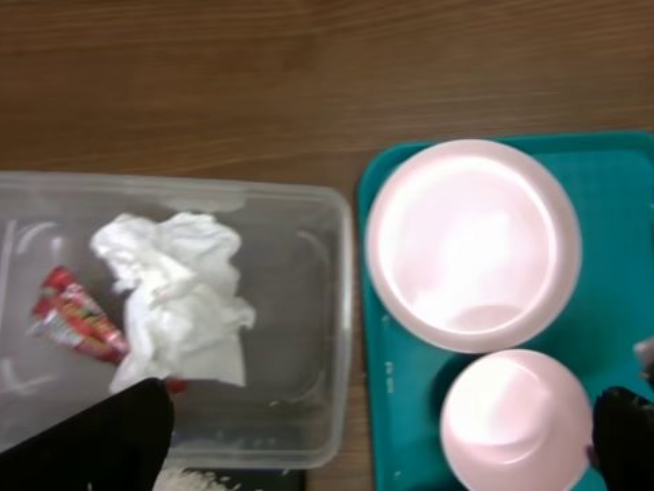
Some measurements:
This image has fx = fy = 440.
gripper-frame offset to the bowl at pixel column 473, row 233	3.1in to the right, 3.8in down, 11.7in forward.
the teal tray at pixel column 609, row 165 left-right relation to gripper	Right.
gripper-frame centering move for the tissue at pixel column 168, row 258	6.5in to the left, 3.2in down.
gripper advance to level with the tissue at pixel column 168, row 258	8.8in.
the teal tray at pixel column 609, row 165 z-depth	16.5in.
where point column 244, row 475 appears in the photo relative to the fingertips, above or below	Below.
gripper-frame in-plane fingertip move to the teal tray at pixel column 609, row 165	8.4in to the right, 1.7in down.
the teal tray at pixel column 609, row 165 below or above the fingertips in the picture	Above.
